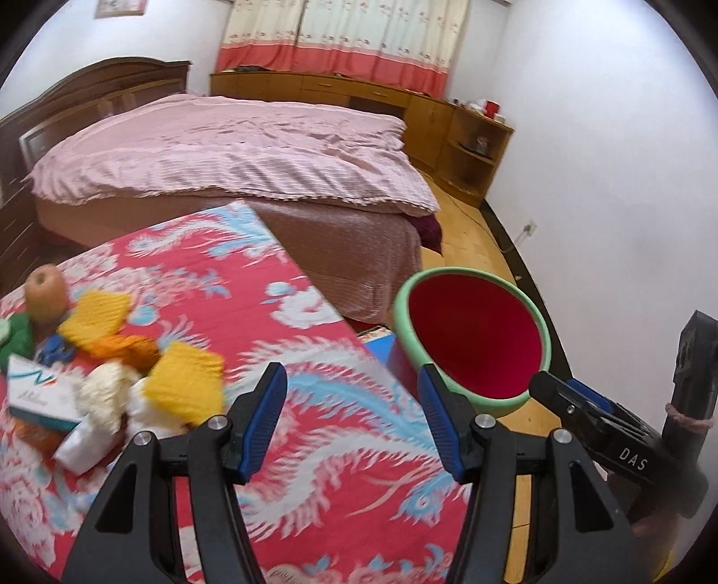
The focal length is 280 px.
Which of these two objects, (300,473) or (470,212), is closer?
(300,473)

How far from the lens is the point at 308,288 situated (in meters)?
0.31

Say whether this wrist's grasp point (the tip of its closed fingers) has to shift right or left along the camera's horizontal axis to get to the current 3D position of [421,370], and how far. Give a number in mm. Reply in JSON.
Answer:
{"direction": "right", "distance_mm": 29}

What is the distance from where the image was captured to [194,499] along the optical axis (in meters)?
0.04

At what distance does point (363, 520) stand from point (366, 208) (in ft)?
2.08

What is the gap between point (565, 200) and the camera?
1074mm

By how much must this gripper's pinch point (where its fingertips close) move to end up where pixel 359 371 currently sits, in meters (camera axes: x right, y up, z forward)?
(0.004, -0.032, 0.113)

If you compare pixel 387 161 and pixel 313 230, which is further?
pixel 387 161

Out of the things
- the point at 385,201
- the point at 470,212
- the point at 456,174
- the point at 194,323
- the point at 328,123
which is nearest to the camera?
the point at 194,323

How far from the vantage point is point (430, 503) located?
16.5 cm

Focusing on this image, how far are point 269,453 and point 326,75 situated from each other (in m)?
3.17

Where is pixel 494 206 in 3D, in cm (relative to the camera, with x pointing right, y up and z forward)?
(109.7, 71.4, 190.4)

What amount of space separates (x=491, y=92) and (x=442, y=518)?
323.6 cm

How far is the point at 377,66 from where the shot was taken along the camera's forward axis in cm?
221.8

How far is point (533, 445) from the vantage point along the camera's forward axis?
6.5 centimetres

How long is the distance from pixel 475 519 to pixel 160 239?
1.428ft

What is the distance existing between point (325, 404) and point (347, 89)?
2.98 m

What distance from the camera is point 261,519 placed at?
138mm

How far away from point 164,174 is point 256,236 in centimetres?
60.7

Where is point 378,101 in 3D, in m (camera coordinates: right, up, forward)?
(0.239, 1.991, 2.288)

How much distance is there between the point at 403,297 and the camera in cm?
35.3

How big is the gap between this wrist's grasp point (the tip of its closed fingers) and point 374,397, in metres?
0.11

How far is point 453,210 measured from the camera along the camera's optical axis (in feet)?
6.54

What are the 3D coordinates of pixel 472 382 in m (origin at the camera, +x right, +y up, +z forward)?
(0.235, -0.171, 0.500)

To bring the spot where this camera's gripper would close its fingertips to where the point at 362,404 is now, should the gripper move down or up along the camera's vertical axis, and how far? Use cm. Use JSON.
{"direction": "down", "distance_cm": 5.5}

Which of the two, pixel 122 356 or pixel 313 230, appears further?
pixel 313 230

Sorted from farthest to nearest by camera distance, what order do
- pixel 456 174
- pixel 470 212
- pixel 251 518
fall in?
pixel 456 174 → pixel 470 212 → pixel 251 518
